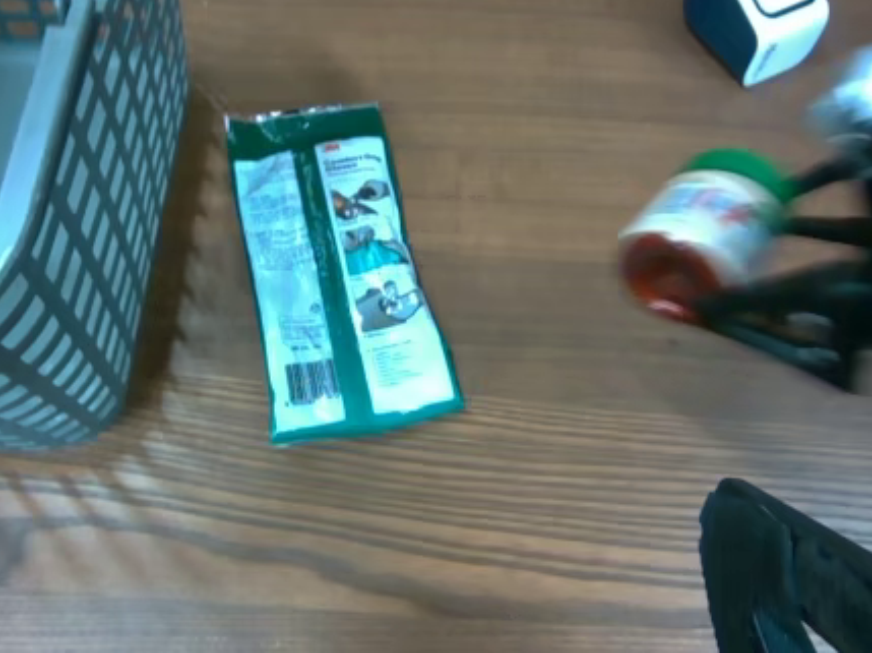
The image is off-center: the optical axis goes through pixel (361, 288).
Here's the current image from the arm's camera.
Express the location of the bottle relative to the camera as a 3D vector in centimetres, with the axes being x right, y up, z backward.
Answer:
[17.1, 2.6, -33.2]
How is the barcode positioned relative to the camera? Give its x, y, z in centimetres, where the axes are x right, y up, z backward.
Answer:
[-3.5, -6.3, -47.2]
